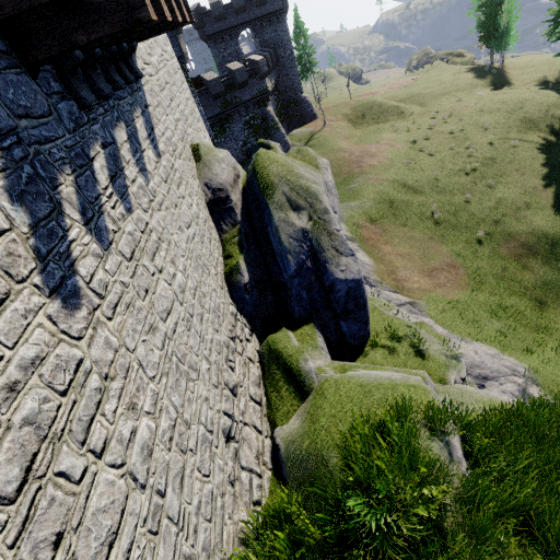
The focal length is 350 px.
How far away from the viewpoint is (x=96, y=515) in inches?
140

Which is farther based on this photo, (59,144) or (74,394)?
(59,144)

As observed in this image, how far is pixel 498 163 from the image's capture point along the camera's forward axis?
31.9 meters

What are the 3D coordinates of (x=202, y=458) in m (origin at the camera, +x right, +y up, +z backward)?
(-1.31, -3.04, -6.09)

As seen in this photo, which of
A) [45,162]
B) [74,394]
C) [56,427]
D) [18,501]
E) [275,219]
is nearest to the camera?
[18,501]

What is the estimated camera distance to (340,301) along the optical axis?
1234 centimetres

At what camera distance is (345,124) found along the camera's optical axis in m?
44.1

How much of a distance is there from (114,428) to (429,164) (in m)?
35.0

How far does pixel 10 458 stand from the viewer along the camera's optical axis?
2898mm

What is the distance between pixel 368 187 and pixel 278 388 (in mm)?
23314

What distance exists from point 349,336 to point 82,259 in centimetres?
1010

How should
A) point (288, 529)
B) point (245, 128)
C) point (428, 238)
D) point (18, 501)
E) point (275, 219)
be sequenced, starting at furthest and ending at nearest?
point (245, 128) → point (428, 238) → point (275, 219) → point (288, 529) → point (18, 501)

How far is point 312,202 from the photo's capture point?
12.4 meters

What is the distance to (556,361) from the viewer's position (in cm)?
1753

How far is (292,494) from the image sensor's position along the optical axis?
7.10 m

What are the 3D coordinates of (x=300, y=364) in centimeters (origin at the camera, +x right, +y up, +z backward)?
(56, -230, -961)

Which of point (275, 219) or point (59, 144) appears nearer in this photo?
point (59, 144)

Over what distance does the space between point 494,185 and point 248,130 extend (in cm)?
2557

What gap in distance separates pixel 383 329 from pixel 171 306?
10.00 m

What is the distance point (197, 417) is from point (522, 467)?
6.24 metres

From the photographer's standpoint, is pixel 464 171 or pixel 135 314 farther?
pixel 464 171

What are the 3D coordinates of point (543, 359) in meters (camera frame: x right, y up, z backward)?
(12.87, -3.85, -16.81)

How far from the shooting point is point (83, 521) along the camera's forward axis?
3395mm
